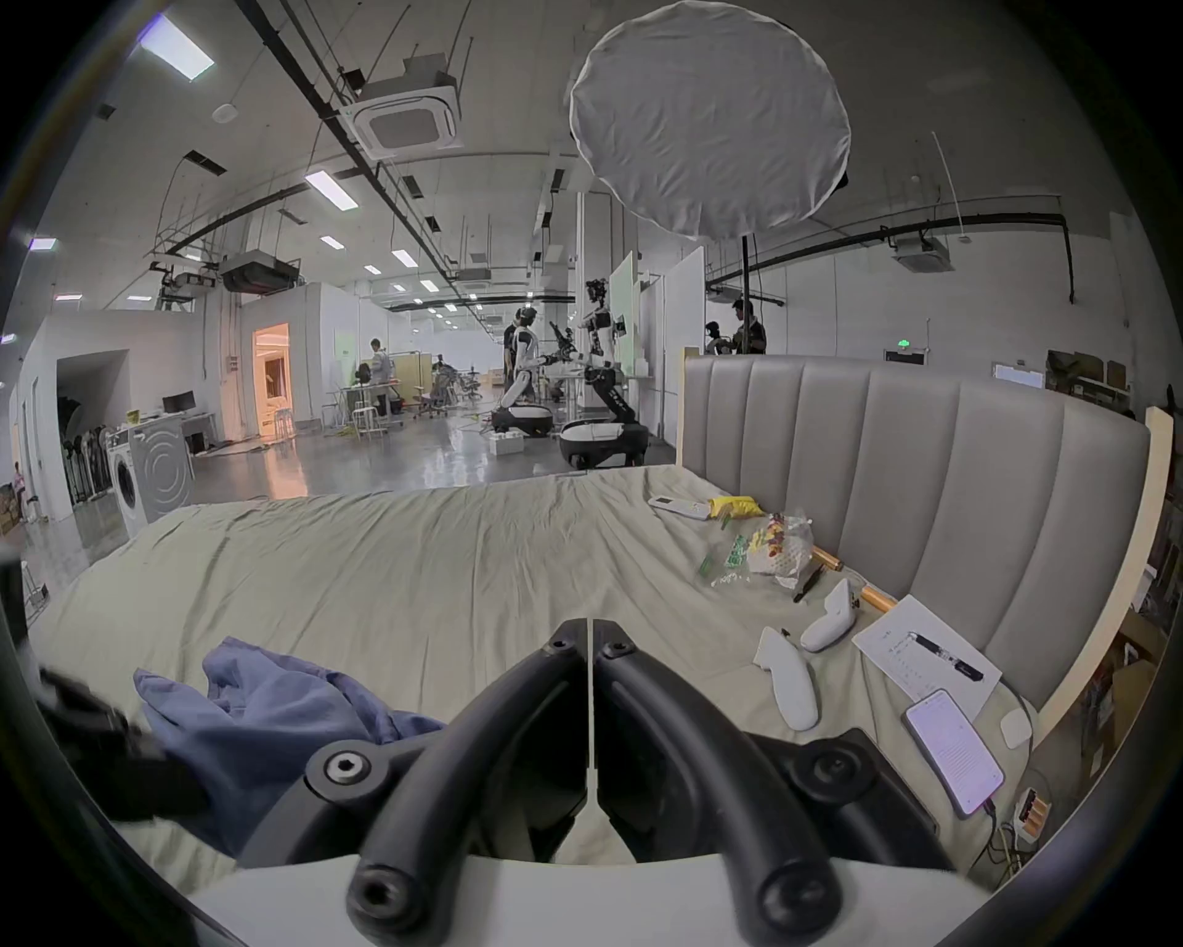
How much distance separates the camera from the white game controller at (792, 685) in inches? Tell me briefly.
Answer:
Depth: 11.0 in.
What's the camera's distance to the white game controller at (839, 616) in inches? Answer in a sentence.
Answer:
It's roughly 14.0 in from the lens.
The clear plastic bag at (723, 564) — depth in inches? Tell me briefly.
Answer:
About 21.2 in.
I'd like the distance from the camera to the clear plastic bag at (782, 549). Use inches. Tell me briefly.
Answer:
Roughly 18.6 in from the viewpoint.
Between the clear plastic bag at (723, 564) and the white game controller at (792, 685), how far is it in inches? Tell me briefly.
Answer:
10.6 in or so.
